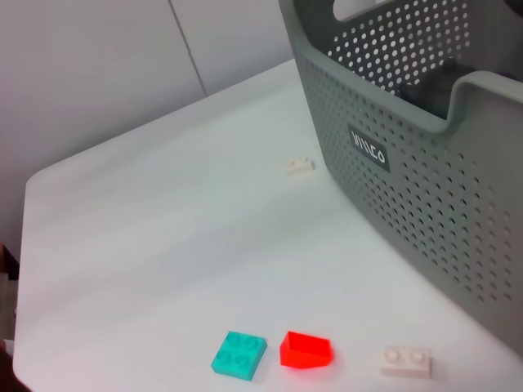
In this photo, the way the teal block seen at (237,359) must go, left or right, to reach the white block seen at (400,361) is right.
direction to move the small red block seen at (302,351) to reach the white block seen at (400,361), left or right: right
The side of the image the teal block seen at (237,359) must move toward to reach the grey-green storage bin seen at (436,183) is the right.
Sliding the grey-green storage bin seen at (436,183) over to the teal block seen at (237,359) would move it in the image in this vertical direction: down.
The vertical direction in the picture that takes the grey-green storage bin seen at (436,183) to the small red block seen at (302,351) is down.
Toward the grey-green storage bin seen at (436,183), the white block seen at (400,361) must move in the image in this vertical direction: up.
